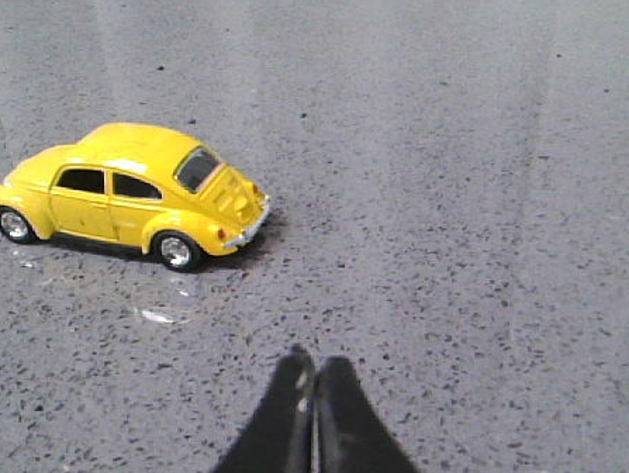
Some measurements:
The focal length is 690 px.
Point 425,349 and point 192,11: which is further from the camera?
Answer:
point 192,11
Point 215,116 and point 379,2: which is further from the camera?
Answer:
point 379,2
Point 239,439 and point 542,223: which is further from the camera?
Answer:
point 542,223
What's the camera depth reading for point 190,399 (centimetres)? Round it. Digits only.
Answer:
20
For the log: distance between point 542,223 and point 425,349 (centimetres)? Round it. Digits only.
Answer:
9
